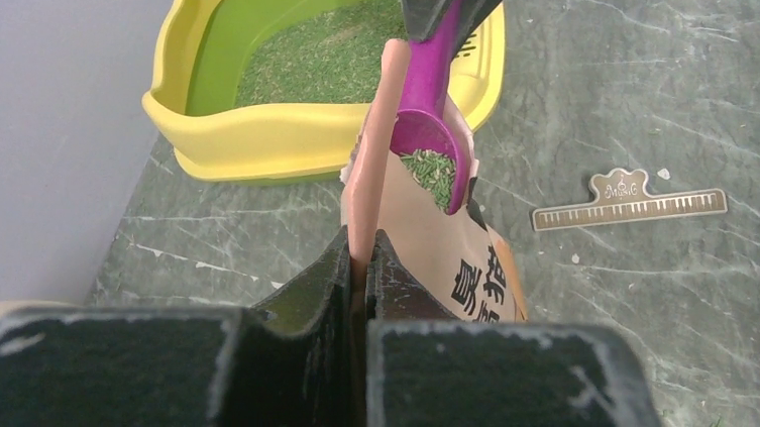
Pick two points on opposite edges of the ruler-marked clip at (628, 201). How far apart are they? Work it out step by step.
Real size ≈ 4.4 cm
Endpoints: (625, 170), (630, 221)
Size in pixels = √((630 − 625)² + (221 − 170)²) = 51 px
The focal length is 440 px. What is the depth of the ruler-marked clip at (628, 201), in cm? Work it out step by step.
Depth = focal length × real size ÷ size in pixels = 440 × 4.4 ÷ 51 = 38.0 cm
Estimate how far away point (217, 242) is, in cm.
52.4
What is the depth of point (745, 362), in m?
0.313
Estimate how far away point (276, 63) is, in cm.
56.2
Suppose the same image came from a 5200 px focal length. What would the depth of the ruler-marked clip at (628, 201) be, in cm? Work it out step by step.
Depth = focal length × real size ÷ size in pixels = 5200 × 4.4 ÷ 51 = 448.6 cm
